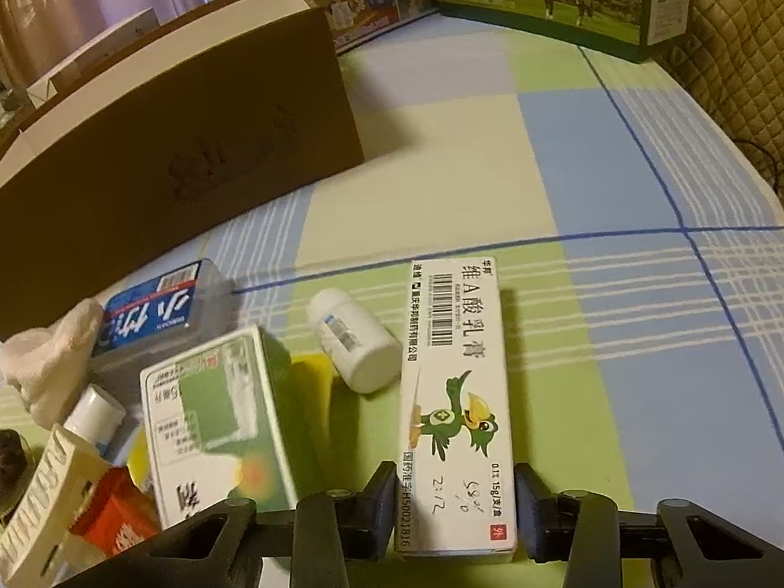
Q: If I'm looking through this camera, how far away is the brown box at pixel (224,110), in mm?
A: Maybe 214 millimeters.
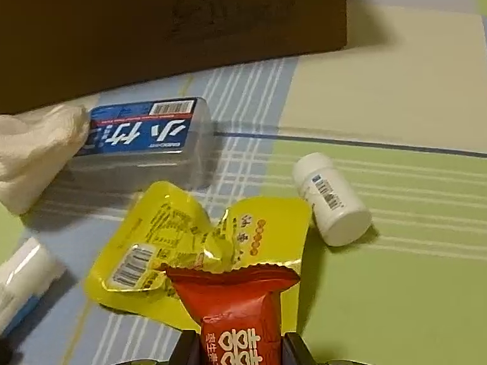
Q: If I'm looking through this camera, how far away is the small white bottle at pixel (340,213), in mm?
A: Maybe 223 millimeters.
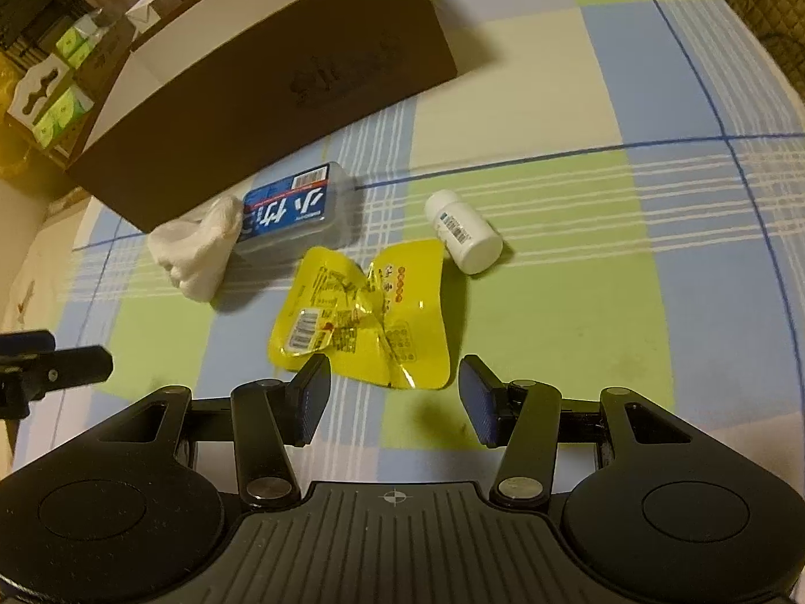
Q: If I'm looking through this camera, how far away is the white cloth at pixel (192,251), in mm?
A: Maybe 253 millimeters.
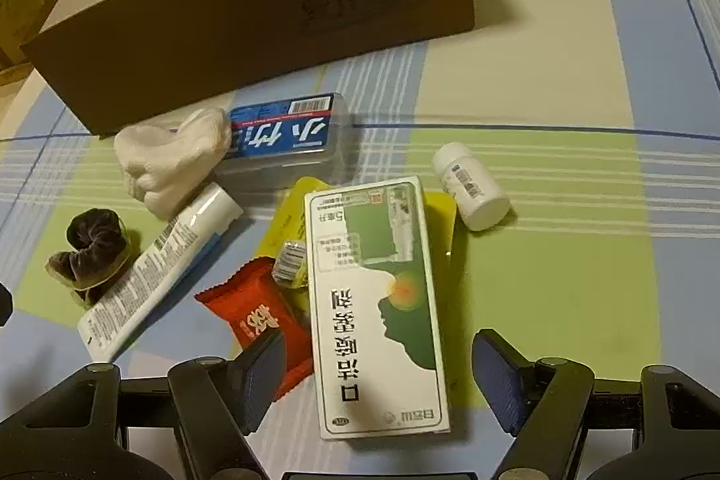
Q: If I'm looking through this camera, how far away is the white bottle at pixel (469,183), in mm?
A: Maybe 254 millimeters.
